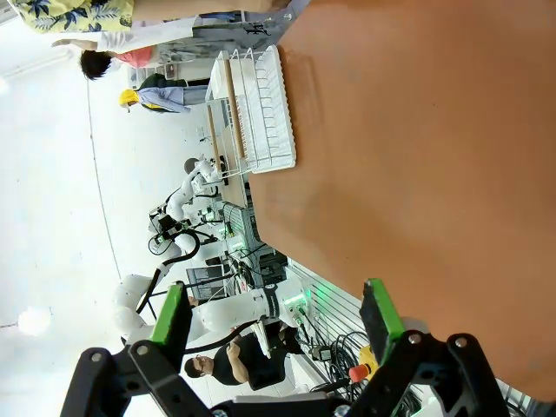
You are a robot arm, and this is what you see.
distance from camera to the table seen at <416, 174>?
From where the picture was taken, the table seen at <416, 174> is about 378 millimetres away.
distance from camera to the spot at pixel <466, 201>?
From where the picture was taken, the spot at pixel <466, 201> is about 308 millimetres away.
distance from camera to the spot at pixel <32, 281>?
From where the picture was taken, the spot at pixel <32, 281> is about 4048 millimetres away.
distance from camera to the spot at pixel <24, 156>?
From where the picture was taken, the spot at pixel <24, 156> is about 3941 millimetres away.
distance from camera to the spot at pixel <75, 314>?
From where the picture was taken, the spot at pixel <75, 314> is about 4351 millimetres away.
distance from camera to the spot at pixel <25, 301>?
From where the picture was taken, the spot at pixel <25, 301> is about 3971 millimetres away.
